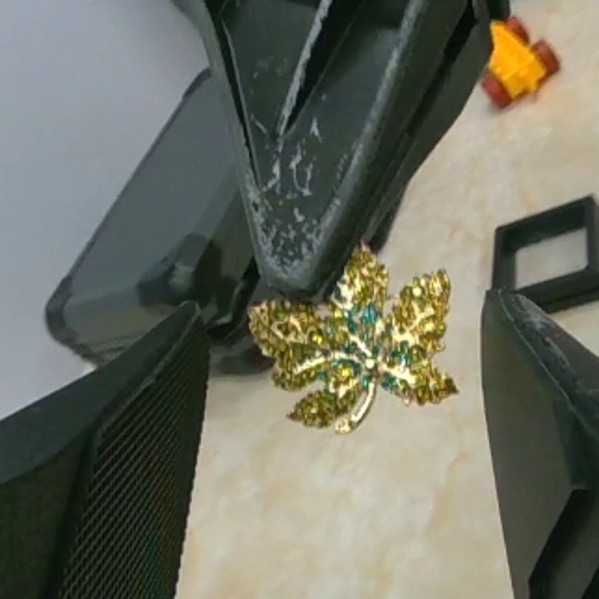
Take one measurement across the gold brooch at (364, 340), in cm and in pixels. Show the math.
Actual size ≈ 3.9 cm
Endpoints: (275, 380), (447, 305)
Size in pixels = √((447 − 275)² + (380 − 305)²) = 188 px
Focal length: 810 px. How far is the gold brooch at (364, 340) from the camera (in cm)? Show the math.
Depth = focal length × actual size ÷ size in pixels = 810 × 3.9 ÷ 188 = 16.8 cm
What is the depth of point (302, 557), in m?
0.468
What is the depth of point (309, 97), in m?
0.180
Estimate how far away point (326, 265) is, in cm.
16.7
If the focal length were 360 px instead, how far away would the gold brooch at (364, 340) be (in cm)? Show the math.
Depth = focal length × actual size ÷ size in pixels = 360 × 3.9 ÷ 188 = 7.5 cm
